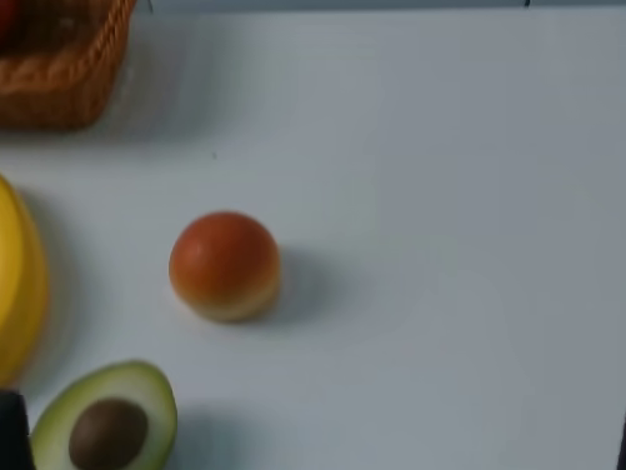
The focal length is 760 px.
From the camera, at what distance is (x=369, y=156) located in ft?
1.74

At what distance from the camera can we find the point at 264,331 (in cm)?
44.1

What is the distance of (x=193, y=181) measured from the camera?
0.52m

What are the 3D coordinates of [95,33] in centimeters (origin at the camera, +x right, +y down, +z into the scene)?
(-18.1, -16.8, 62.9)

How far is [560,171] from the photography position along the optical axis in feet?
1.70

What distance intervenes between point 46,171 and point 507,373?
333mm

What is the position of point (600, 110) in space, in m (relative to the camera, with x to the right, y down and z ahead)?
(0.208, -0.090, 0.557)

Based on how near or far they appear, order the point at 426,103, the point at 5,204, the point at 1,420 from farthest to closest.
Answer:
the point at 426,103 > the point at 5,204 > the point at 1,420

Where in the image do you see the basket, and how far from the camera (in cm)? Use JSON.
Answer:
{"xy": [49, 78], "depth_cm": 51.7}

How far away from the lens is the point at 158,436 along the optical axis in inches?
14.47

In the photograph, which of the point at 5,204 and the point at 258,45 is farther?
the point at 258,45

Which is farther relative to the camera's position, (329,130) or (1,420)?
(329,130)

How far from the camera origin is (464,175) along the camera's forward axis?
0.52 metres

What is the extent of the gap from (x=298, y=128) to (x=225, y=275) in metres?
0.17

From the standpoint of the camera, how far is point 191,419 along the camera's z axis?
407 mm

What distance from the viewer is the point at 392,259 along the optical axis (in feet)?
1.55

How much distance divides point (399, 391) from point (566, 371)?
92 millimetres

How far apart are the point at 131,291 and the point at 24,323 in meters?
0.06
